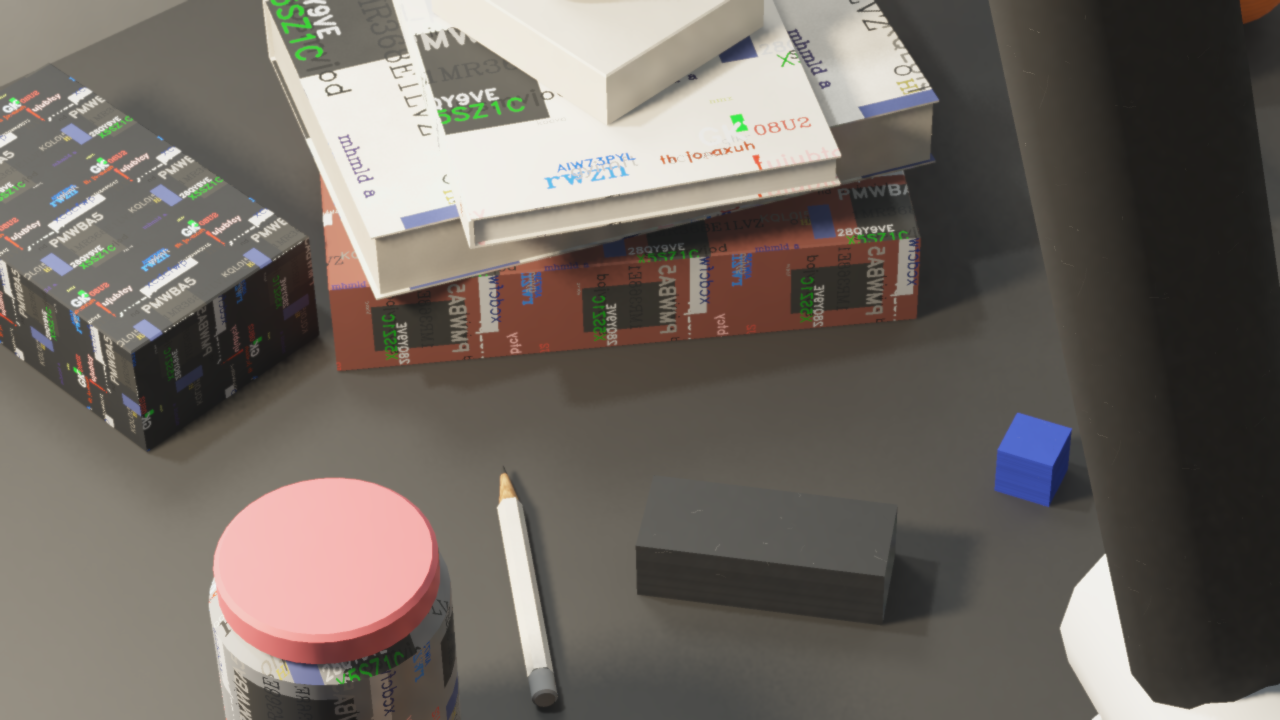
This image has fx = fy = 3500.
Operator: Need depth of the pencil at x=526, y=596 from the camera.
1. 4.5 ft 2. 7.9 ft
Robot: 1
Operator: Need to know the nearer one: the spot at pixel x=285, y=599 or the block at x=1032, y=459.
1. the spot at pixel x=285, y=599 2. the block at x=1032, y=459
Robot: 1
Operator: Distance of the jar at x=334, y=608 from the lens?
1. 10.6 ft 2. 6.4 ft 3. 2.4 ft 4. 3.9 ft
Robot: 4
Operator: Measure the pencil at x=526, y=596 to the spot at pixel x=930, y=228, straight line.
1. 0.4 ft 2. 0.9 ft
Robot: 2
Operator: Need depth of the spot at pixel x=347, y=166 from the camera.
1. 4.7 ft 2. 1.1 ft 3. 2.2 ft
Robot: 1
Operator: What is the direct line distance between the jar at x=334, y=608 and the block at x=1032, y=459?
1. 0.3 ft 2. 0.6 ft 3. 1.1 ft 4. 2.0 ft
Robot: 3
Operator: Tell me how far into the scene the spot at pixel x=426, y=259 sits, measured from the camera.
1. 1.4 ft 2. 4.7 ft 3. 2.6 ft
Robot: 2
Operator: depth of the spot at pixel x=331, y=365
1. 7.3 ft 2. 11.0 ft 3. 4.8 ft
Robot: 3
